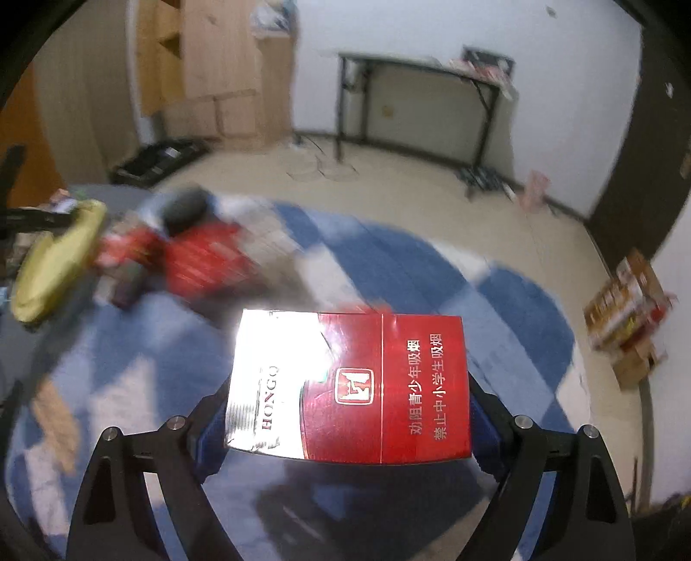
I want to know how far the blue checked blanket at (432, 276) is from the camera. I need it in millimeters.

The blue checked blanket at (432, 276) sits about 226 millimeters away.

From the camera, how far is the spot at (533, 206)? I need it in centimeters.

The camera is 131.4 centimeters from the spot at (533, 206).

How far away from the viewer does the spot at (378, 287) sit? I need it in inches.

The spot at (378, 287) sits about 8.6 inches away.

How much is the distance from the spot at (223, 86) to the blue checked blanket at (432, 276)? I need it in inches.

Roughly 75.6 inches in a straight line.

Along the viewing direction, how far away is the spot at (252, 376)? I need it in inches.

3.3 inches from the camera.

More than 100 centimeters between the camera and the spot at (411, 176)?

yes

